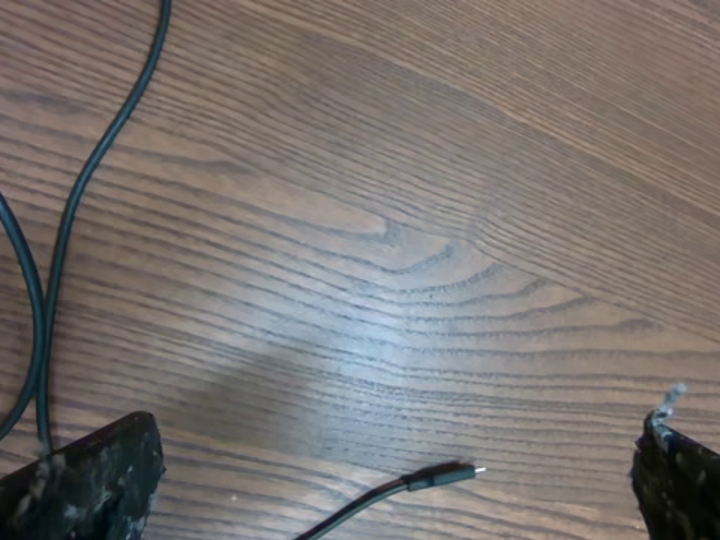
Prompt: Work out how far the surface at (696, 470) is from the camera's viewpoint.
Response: 72 millimetres

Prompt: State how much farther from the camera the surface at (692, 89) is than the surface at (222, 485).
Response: 118 millimetres

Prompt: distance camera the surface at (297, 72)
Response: 255 millimetres

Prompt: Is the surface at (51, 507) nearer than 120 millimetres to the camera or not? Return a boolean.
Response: True

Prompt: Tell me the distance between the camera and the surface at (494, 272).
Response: 270 millimetres

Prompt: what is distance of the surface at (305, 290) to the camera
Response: 240 millimetres

